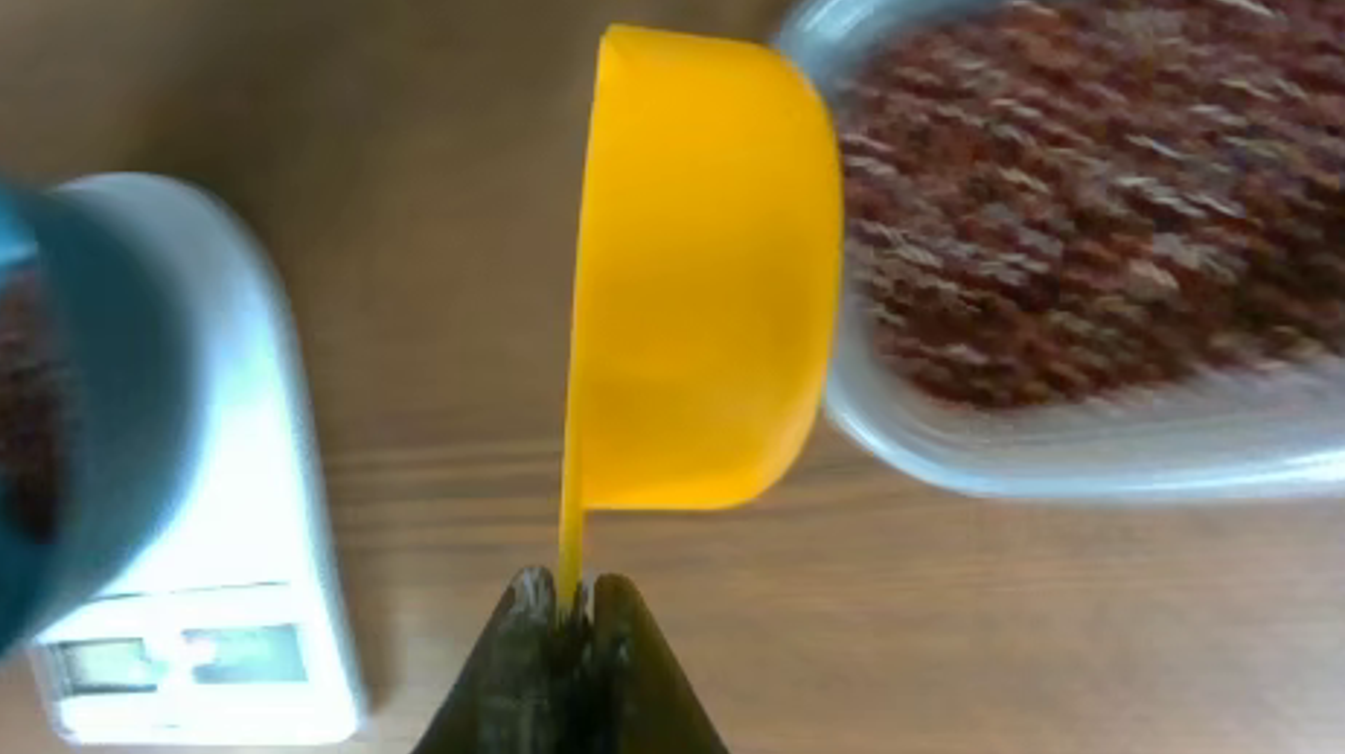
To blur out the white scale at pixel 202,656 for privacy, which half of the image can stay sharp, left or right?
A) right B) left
A)
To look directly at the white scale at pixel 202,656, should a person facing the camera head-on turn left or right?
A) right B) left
A)
